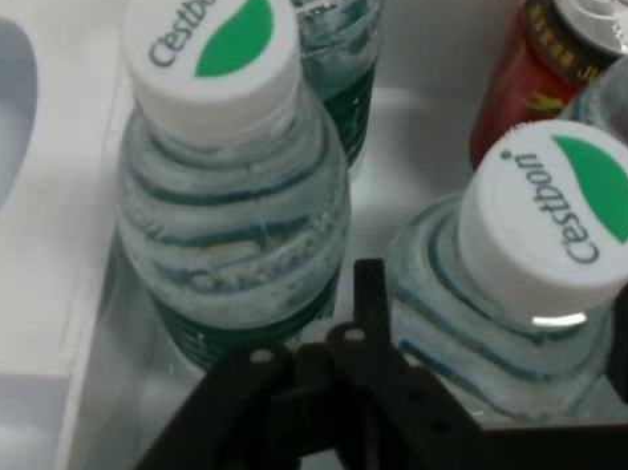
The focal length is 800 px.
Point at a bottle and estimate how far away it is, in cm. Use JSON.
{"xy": [236, 187], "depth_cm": 16.8}
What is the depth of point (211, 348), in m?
0.234
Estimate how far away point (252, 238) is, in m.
0.181
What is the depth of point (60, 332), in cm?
23.1
